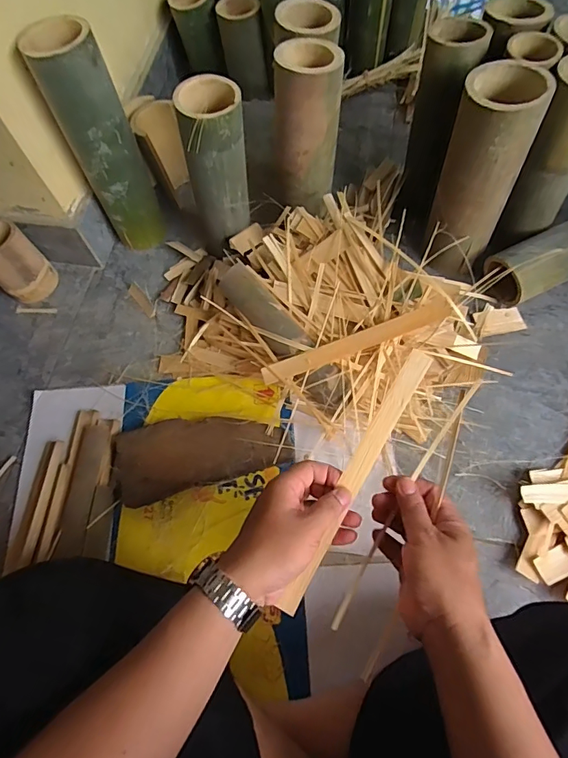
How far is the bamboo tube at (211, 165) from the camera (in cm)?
68.4
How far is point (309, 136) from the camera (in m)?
0.63
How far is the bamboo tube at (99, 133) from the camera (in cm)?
70.0
